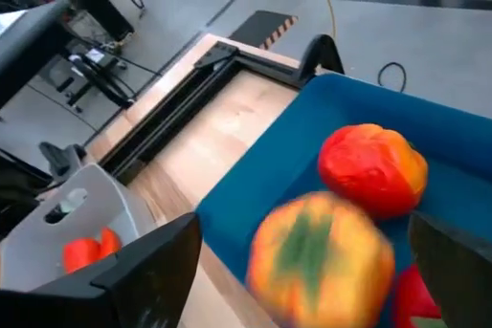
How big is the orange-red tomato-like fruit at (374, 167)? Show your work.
Physical span ~ 8.1 cm
Opposite edges: (328, 137), (419, 197)
Apparent span = sqrt((419 - 328)**2 + (197 - 137)**2) = 109 px
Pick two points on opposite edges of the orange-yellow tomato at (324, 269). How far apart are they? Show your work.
Physical span ~ 9.6 cm
Opposite edges: (259, 226), (381, 307)
Apparent span = sqrt((381 - 259)**2 + (307 - 226)**2) = 146 px
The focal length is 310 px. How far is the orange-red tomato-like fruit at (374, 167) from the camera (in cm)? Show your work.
Distance from the camera = focal length * physical span / apparent span = 310 * 8.1 / 109 = 23.0 cm
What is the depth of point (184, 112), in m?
0.470
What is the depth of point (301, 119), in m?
0.309
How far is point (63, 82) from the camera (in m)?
2.892
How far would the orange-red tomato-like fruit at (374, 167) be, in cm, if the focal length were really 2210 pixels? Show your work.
Distance from the camera = focal length * physical span / apparent span = 2210 * 8.1 / 109 = 164.2 cm
